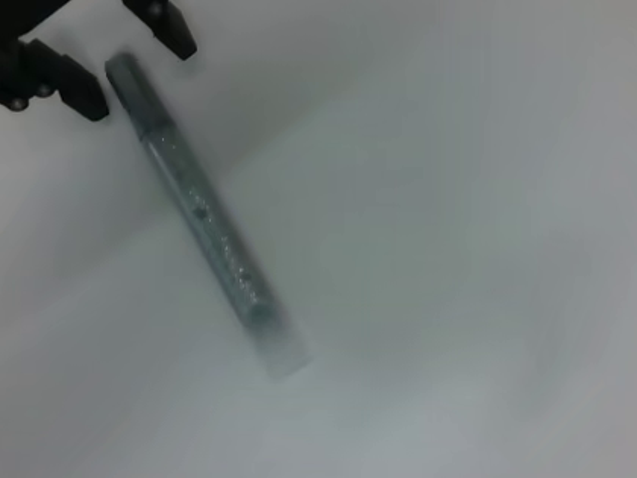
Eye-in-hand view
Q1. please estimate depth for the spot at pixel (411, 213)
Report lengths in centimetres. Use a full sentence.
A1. From where the picture was taken, the spot at pixel (411, 213) is about 31.1 centimetres away.

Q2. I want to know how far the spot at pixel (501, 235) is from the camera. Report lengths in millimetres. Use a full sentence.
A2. The distance from the camera to the spot at pixel (501, 235) is 303 millimetres.

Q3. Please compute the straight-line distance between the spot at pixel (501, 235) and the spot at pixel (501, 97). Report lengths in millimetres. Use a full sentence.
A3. A string stretched from the spot at pixel (501, 235) to the spot at pixel (501, 97) would measure 48 millimetres.

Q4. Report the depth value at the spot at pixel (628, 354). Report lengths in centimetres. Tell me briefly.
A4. The spot at pixel (628, 354) sits 28.7 centimetres from the camera.

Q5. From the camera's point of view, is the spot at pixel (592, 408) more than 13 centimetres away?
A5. yes

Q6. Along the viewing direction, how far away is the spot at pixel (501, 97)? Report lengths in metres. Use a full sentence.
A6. Along the camera's viewing axis, the spot at pixel (501, 97) is 0.313 metres out.

